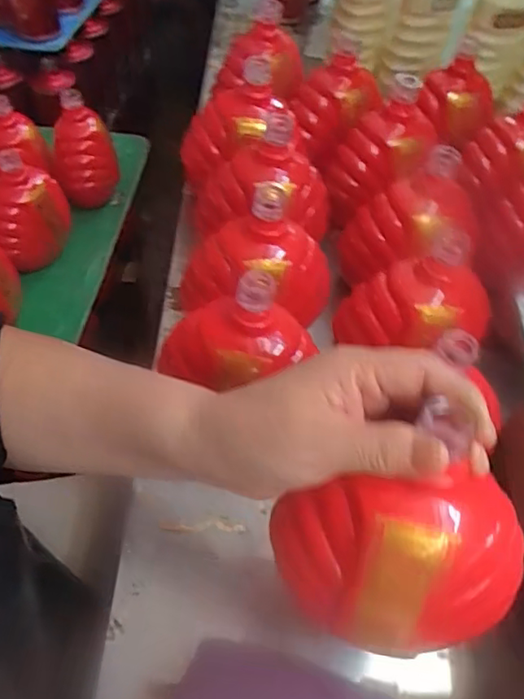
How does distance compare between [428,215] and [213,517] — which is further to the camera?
[428,215]

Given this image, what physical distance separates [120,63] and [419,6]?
71.9 cm

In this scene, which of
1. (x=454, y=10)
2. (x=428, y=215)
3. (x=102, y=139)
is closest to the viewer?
(x=428, y=215)

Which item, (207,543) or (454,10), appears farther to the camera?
(454,10)

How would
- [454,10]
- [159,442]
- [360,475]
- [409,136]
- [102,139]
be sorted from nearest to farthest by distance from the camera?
[360,475] < [159,442] < [409,136] < [454,10] < [102,139]

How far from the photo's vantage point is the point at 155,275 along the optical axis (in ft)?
4.580

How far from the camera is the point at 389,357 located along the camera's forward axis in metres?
0.287

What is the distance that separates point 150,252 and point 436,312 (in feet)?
3.539

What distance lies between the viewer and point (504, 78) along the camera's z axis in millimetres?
797

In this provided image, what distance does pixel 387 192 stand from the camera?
0.569 metres

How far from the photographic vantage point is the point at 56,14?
0.966 m

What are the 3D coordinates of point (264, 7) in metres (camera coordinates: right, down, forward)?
(0.003, -0.382, 0.645)

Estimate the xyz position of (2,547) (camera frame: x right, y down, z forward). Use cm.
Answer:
(-14.2, 10.8, 31.3)

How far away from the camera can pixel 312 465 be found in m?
0.279

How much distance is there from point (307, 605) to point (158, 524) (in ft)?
0.576

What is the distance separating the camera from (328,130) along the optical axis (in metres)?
0.669

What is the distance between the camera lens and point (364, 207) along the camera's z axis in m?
0.596

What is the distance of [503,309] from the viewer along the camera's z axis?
0.594 meters

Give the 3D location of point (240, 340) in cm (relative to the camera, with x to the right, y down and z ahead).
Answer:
(-1.6, -0.6, 41.8)

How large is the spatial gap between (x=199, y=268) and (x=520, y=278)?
1.045 ft

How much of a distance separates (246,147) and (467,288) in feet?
0.825

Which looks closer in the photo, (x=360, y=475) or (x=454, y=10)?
(x=360, y=475)

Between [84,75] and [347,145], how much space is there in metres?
0.783
